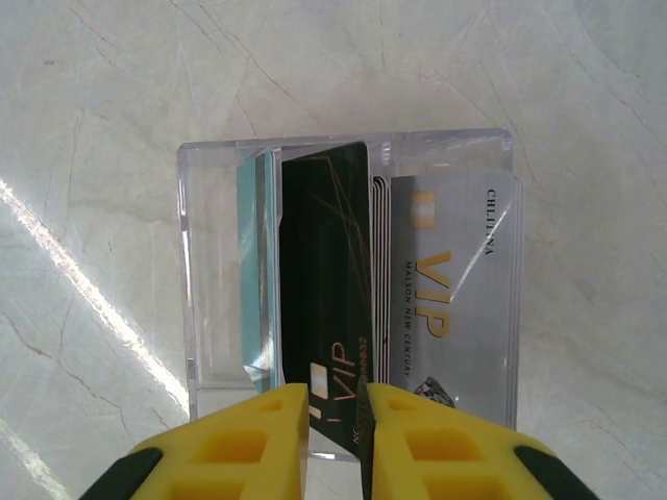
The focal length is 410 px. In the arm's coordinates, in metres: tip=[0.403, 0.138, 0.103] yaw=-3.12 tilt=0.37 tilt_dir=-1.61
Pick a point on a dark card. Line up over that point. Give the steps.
Dark card: pixel (325, 260)
Where the gripper would land: (332, 358)
Error right in the picture ~ -0.001 m
Error up in the picture ~ 0.030 m
Picture right, in the arm's axes = (cos(yaw), sin(yaw)) = (cos(-3.12), sin(-3.12)) = (-1.000, -0.022)
Picture up, in the arm's axes = (-sin(yaw), cos(yaw)) = (0.022, -1.000)
Move = error right * picture right + error up * picture up = -0.001 * (-1.000, -0.022) + 0.030 * (0.022, -1.000) = (0.002, -0.030) m
Goal = tip + move = (0.403, 0.138) + (0.002, -0.030) = (0.405, 0.108) m
Length of the move = sqrt(0.002**2 + (-0.030)**2) = 0.030 m
Lined up before moving (within 0.02 m)? 0.030 >= 0.02, so no
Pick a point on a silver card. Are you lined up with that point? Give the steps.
Silver card: pixel (448, 302)
Where the gripper would land: (332, 358)
Error right in the picture ~ 0.034 m
Error up in the picture ~ 0.017 m
Picture right, in the arm's axes = (cos(yaw), sin(yaw)) = (cos(-3.12), sin(-3.12)) = (-1.000, -0.022)
Picture up, in the arm's axes = (-sin(yaw), cos(yaw)) = (0.022, -1.000)
Move = error right * picture right + error up * picture up = 0.034 * (-1.000, -0.022) + 0.017 * (0.022, -1.000) = (-0.034, -0.018) m
Goal = tip + move = (0.403, 0.138) + (-0.034, -0.018) = (0.369, 0.120) m
Length of the move = sqrt((-0.034)**2 + (-0.018)**2) = 0.038 m
Lined up (within 0.02 m)? 0.038 >= 0.02, so no
